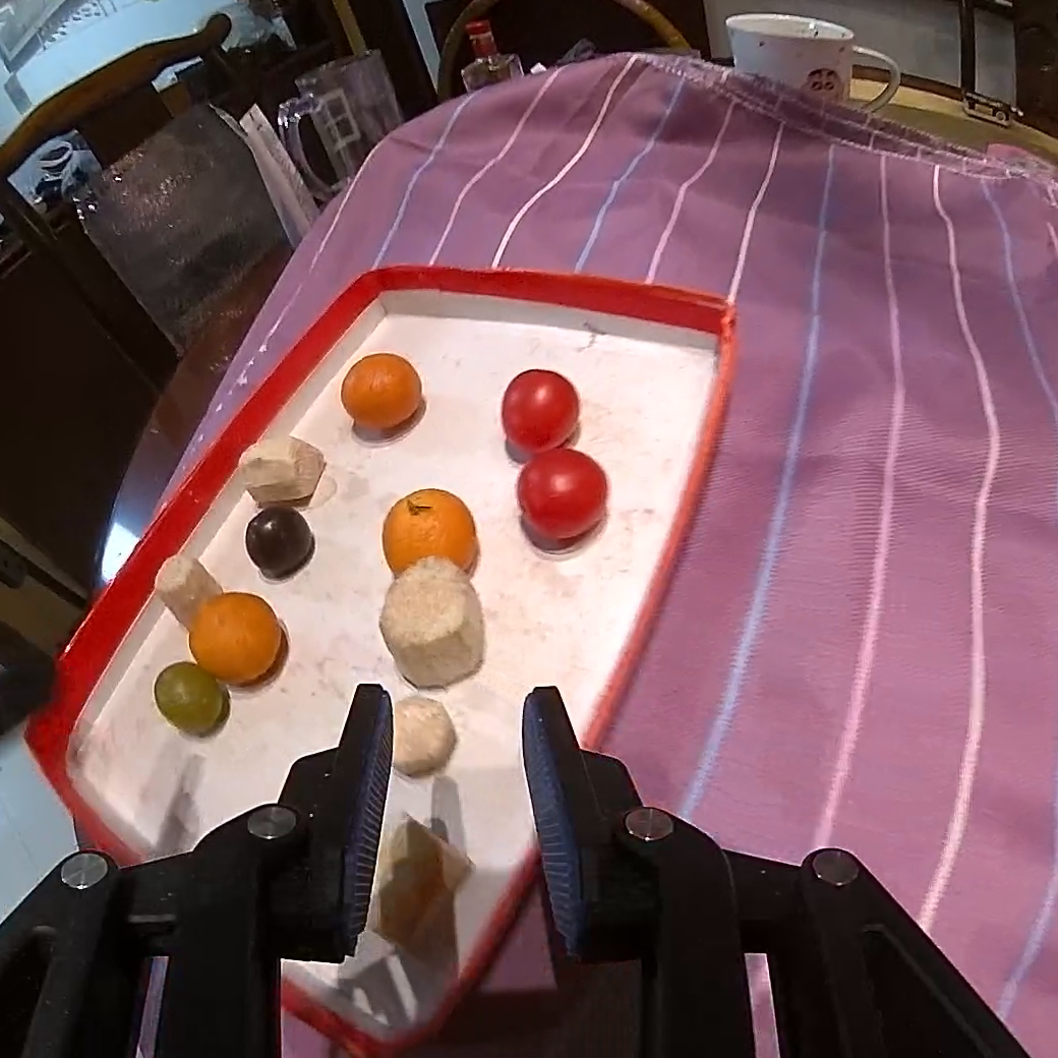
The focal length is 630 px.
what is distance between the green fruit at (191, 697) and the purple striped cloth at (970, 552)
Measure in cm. Around 29.0cm.
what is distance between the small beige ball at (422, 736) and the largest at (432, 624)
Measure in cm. Around 3.4cm.
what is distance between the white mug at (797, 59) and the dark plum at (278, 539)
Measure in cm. Around 45.9cm.
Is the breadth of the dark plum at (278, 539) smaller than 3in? Yes.
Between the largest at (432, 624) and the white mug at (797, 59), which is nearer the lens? The largest.
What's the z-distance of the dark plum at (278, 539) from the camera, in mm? Around 241mm.
